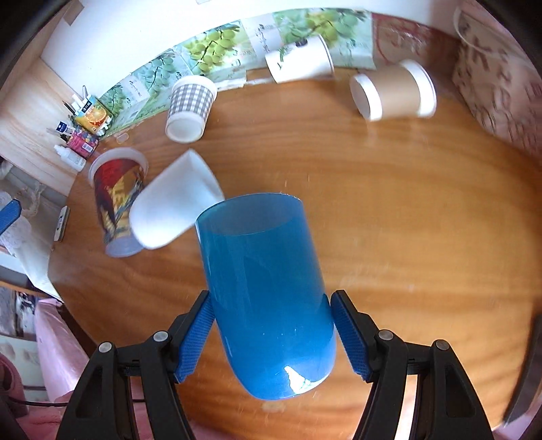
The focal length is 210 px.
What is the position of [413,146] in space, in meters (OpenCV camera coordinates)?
(0.152, -0.101, 0.176)

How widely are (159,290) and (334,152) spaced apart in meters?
0.240

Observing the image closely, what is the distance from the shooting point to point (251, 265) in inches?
3.82

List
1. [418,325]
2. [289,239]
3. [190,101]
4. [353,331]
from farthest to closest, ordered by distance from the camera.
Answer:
[190,101] > [418,325] > [289,239] > [353,331]

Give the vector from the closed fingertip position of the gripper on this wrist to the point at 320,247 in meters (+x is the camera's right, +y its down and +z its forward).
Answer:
(0.038, -0.029, 0.043)

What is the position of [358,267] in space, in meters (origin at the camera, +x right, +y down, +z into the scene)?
(0.069, 0.024, 0.159)

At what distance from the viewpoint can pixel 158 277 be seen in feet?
0.677

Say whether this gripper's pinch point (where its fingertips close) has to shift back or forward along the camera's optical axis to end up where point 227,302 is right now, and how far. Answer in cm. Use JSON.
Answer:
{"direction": "back", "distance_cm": 3.0}

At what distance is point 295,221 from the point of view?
108 mm

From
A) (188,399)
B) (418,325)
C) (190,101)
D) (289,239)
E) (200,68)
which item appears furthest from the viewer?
(200,68)

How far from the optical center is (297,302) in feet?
0.315

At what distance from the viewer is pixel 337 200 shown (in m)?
0.180

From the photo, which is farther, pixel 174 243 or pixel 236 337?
pixel 174 243

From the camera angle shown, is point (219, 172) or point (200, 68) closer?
point (219, 172)

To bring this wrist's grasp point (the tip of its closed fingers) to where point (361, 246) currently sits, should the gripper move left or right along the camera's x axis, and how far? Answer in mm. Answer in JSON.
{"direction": "right", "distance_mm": 71}

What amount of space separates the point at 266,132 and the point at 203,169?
0.100 m

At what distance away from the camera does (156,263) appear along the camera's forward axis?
212 millimetres

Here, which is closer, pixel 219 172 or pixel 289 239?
pixel 289 239

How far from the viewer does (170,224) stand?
0.572 feet

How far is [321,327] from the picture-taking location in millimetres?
99

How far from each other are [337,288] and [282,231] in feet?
0.281

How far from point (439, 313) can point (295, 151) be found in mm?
211

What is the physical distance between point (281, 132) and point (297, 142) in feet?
0.089

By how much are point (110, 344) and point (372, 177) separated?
0.228 meters

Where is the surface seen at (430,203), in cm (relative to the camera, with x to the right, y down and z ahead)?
(14.8, -3.4, 15.6)

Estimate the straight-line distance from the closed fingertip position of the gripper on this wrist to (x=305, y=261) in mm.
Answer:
38

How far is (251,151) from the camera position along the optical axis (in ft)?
0.730
